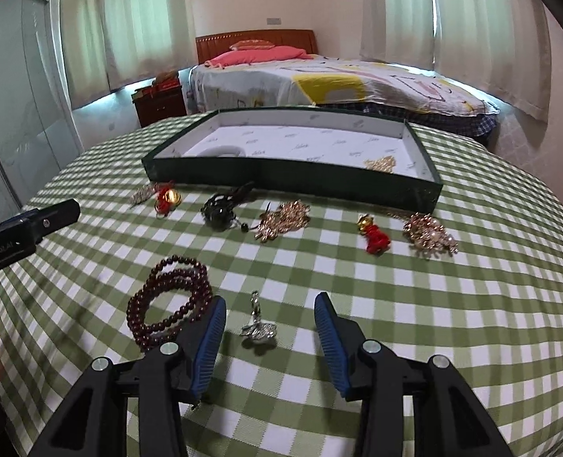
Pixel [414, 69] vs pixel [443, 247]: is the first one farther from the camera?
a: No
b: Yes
b: Yes
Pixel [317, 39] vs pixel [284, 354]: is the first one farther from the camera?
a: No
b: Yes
b: Yes
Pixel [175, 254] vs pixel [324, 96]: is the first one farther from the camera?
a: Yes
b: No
b: No
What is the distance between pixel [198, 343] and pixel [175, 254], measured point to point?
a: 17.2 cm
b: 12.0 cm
b: 12.0 cm
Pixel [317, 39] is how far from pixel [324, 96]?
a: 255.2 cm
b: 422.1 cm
a: 255.2 cm
